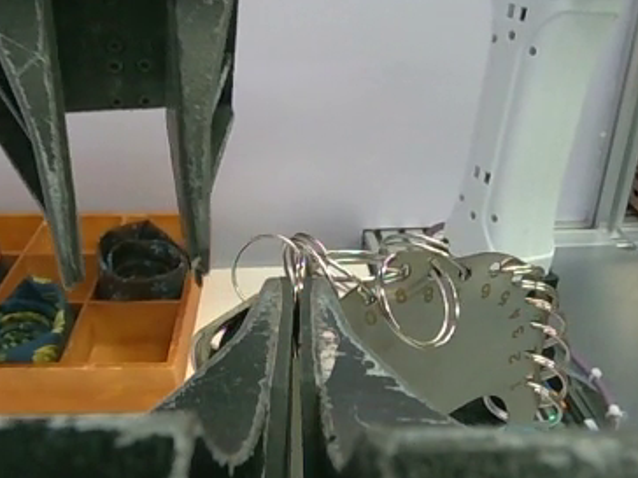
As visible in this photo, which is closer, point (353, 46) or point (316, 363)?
point (316, 363)

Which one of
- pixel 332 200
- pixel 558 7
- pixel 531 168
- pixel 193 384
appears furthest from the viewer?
pixel 332 200

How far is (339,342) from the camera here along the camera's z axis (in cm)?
10.4

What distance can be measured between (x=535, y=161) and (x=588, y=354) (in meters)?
0.28

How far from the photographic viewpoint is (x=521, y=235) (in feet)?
1.47

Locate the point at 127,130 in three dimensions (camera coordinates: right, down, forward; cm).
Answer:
(-20.6, -11.7, 72.6)

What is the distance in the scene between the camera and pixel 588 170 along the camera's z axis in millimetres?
813

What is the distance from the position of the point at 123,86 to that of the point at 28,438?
0.680 ft

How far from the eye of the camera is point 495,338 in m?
0.17

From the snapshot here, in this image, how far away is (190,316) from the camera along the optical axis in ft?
2.03

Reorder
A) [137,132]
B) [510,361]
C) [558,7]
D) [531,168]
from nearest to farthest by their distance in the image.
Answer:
[510,361]
[558,7]
[531,168]
[137,132]

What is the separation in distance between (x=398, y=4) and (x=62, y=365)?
0.48 meters

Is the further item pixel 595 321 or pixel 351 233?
pixel 351 233

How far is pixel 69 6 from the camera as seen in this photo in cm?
20.1

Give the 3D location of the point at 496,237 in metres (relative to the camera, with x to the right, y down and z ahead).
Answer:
(0.116, -0.002, 0.448)

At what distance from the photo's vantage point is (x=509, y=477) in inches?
1.30

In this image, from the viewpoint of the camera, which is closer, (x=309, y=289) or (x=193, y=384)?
(x=193, y=384)

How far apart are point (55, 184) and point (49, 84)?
2.7cm

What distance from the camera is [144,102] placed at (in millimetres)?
232

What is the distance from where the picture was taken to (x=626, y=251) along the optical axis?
80.3 centimetres

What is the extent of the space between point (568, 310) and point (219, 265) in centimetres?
39.6

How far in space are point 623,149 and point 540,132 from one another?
1.426ft

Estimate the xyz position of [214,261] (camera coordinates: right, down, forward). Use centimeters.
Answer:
(-12.6, 2.7, 82.8)
